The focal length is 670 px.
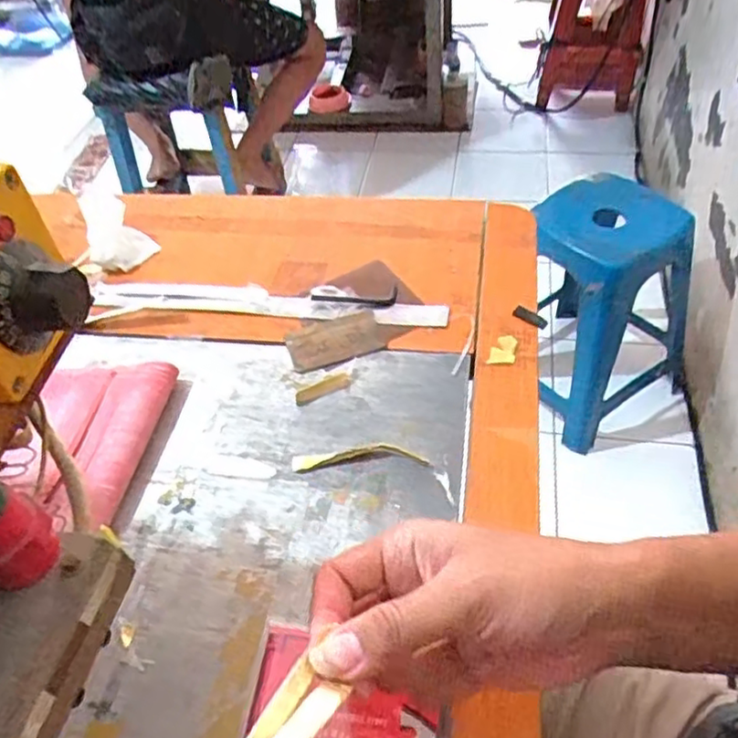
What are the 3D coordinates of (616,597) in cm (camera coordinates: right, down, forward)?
(10.9, 10.1, 29.4)

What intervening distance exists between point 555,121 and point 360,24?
0.851 m

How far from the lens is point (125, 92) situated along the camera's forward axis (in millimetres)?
1611

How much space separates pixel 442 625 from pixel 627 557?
9.9 cm

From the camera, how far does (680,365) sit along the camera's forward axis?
1500 millimetres

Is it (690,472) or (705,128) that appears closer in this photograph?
(690,472)

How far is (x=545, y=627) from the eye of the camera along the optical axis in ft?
0.937

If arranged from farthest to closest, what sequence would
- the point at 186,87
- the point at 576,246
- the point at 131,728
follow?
the point at 186,87 > the point at 576,246 > the point at 131,728

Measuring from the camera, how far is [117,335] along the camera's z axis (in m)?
0.591

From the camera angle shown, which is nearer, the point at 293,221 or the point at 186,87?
the point at 293,221

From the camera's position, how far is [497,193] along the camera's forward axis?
246.8 cm

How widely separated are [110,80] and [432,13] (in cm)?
113.3

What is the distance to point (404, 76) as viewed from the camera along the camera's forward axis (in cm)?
242.6

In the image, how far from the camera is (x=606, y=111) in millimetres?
2430

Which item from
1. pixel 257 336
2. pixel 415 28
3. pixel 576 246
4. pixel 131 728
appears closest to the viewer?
pixel 131 728

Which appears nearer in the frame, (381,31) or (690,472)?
(690,472)

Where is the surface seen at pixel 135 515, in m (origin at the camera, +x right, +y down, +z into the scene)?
(-0.163, 0.102, 0.465)

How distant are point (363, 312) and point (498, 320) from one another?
11.7 centimetres

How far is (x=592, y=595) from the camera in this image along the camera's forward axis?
291mm

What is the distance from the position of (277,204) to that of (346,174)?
6.379ft

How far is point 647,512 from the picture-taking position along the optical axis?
4.675 ft

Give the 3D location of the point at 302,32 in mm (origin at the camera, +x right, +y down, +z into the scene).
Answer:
(-181, -921, 1821)

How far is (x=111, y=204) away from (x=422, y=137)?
1.786m
